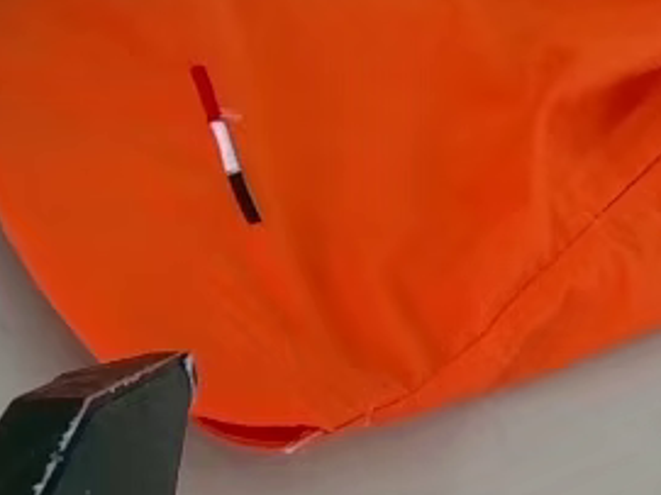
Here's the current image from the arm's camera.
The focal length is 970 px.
what is distance of pixel x=462, y=393 to the camera
Answer in a sentence. Seen from the camera, pixel x=462, y=393 lies at a depth of 23.5 cm.
What's the camera's distance to pixel x=615, y=410? Answer in a sentence. Relative to the camera, pixel x=615, y=410 sits at a depth of 28.3 cm.
What's the range from the camera to pixel x=581, y=303? Answer in a sentence. Relative to the camera, pixel x=581, y=303 sits at a depth of 26.3 cm.
